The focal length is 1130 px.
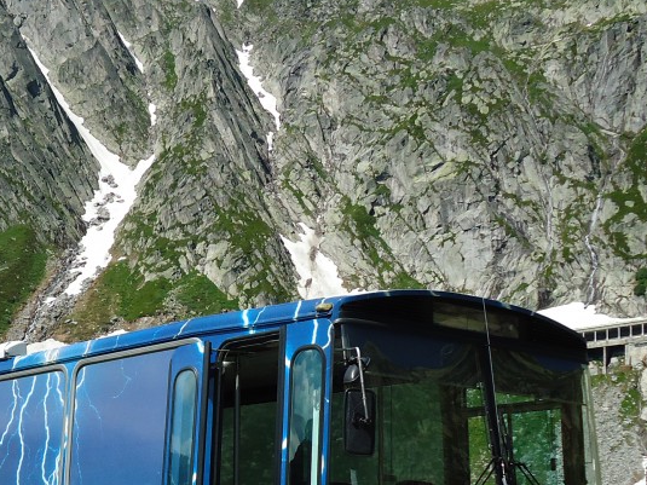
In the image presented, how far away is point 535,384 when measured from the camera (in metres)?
11.0

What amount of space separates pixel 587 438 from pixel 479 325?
1664mm

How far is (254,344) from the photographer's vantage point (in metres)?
10.3

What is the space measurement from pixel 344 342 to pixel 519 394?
82.7 inches

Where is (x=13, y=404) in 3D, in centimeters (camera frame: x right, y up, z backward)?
(-354, -185, -1264)

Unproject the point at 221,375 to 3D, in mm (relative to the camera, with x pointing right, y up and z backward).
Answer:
(-927, -1223, -10344)

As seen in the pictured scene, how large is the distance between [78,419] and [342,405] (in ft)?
11.9

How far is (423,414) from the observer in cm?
994

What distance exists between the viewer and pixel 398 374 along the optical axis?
9.87 m

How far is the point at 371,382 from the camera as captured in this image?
379 inches

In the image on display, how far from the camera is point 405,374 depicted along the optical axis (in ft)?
32.6

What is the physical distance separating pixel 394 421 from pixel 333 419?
23.6 inches

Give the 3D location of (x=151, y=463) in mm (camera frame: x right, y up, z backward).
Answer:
(-1616, -2098, -10538)

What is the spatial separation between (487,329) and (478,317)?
0.21 m

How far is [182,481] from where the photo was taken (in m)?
10.1

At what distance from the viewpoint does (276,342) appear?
10081 millimetres

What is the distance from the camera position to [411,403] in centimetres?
990
